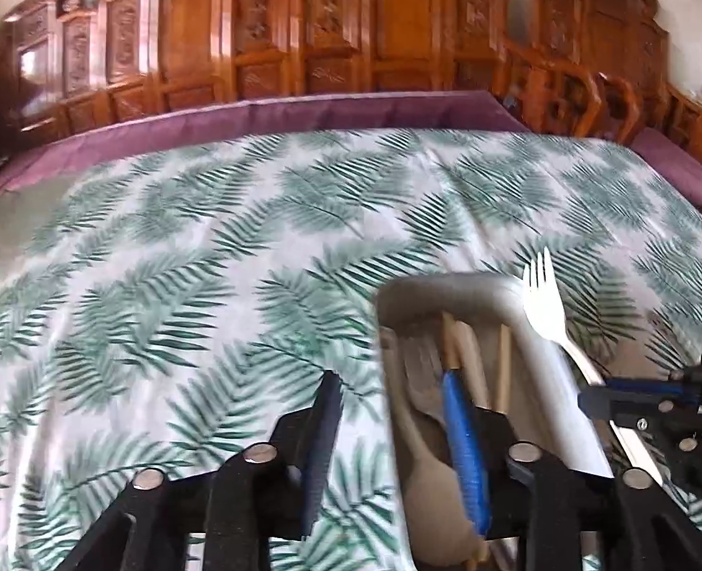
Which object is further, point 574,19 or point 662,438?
point 574,19

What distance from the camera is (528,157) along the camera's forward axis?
0.531 metres

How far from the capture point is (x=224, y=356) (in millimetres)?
285

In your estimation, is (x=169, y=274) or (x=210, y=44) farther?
(x=210, y=44)

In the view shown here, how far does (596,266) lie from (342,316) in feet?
0.921

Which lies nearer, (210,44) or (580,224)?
(580,224)

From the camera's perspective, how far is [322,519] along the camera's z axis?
199 millimetres

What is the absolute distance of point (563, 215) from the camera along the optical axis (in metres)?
0.421

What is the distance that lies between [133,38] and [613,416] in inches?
57.83

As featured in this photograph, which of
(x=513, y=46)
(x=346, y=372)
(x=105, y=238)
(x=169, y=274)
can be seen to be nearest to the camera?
(x=346, y=372)

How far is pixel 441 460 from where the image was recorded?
219 millimetres

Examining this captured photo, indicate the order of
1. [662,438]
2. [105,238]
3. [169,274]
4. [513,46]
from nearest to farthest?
1. [662,438]
2. [169,274]
3. [105,238]
4. [513,46]

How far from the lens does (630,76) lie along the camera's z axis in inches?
40.39

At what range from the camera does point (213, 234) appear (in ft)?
1.298

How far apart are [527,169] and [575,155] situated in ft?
0.499

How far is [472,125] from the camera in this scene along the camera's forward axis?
88.9cm

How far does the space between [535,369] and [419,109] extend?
35.16 inches

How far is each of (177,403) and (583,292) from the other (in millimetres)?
374

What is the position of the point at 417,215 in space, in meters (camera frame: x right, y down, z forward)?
(0.073, -0.077, 0.413)

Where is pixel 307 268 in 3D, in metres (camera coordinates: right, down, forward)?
(-0.041, -0.016, 0.356)

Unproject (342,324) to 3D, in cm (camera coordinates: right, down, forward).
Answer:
(-0.7, 3.1, 30.8)

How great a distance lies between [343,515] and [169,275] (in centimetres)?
27.5

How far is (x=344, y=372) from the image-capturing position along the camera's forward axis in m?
0.276
